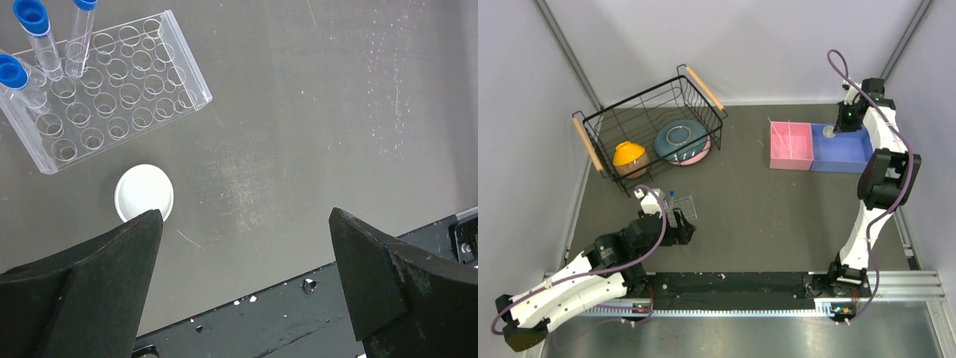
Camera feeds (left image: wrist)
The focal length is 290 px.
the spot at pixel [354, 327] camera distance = 0.12m
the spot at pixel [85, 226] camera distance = 0.23m
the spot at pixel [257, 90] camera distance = 0.29m
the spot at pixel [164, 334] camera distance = 0.25m
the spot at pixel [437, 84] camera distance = 0.41m
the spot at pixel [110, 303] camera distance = 0.09m
